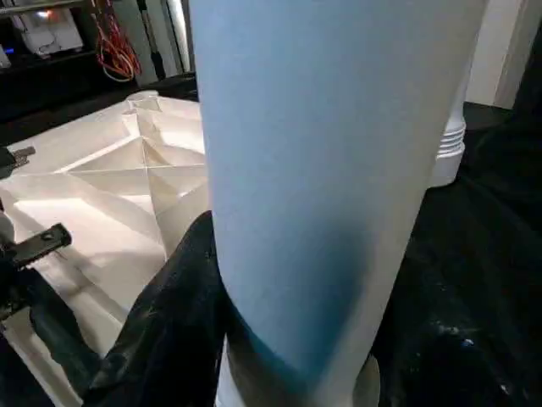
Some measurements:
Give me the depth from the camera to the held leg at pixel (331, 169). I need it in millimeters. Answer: 49 millimeters
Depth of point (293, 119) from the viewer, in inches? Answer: 1.8 inches
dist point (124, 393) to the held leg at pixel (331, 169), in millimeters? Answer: 44 millimeters
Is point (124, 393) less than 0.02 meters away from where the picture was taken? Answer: Nope
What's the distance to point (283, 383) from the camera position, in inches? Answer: 2.9 inches
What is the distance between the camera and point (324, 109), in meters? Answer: 0.045 meters
